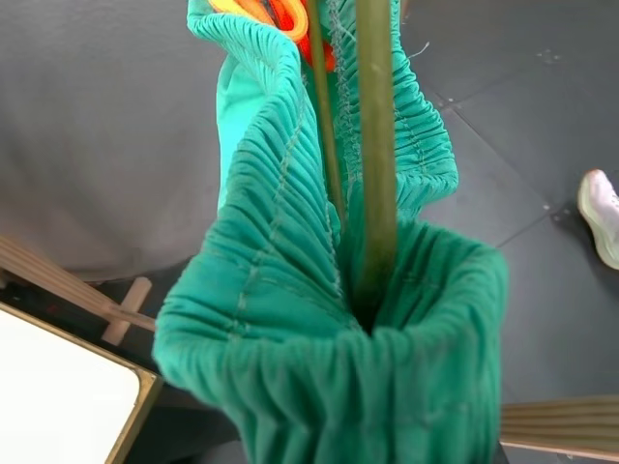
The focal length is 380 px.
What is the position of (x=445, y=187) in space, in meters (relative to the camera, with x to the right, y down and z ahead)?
(0.049, -0.016, 0.132)

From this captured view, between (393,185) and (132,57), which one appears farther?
(132,57)

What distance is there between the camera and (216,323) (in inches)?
2.55

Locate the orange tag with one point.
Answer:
(280,14)

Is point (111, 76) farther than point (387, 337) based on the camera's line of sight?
Yes

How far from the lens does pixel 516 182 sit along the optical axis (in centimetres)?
109.6

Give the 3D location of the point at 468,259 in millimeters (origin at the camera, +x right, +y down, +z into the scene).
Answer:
(31, 5, 73)

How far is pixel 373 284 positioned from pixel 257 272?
0.03 meters

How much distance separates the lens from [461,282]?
0.225ft

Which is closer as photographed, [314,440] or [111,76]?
[314,440]

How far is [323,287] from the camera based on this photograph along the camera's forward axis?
0.08 meters

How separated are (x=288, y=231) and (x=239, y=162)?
0.02 meters

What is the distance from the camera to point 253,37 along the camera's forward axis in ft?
0.39

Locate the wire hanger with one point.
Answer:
[376, 144]

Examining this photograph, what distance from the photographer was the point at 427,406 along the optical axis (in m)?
0.06

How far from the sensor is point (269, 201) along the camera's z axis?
78mm

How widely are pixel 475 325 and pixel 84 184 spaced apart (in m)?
0.61

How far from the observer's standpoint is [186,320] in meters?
0.06

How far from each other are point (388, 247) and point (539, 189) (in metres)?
1.21
